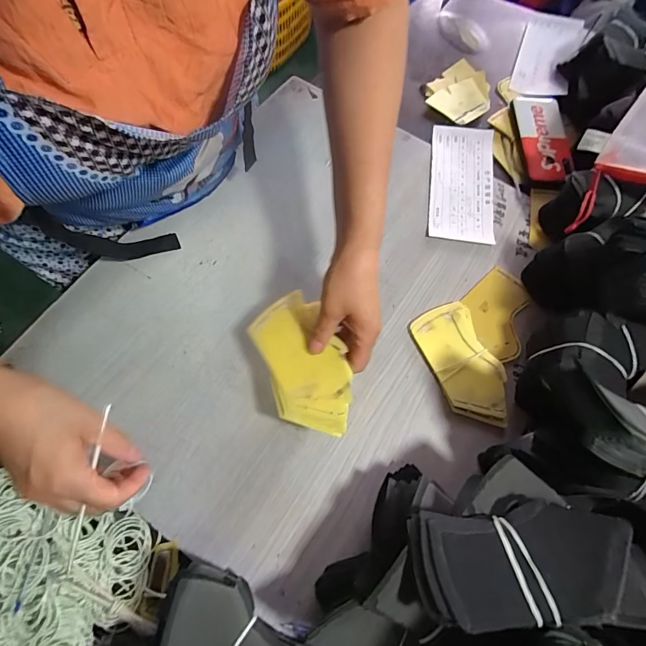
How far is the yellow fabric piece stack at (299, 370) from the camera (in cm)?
40.7
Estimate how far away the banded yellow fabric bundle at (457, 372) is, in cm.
46.2
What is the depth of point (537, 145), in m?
0.58
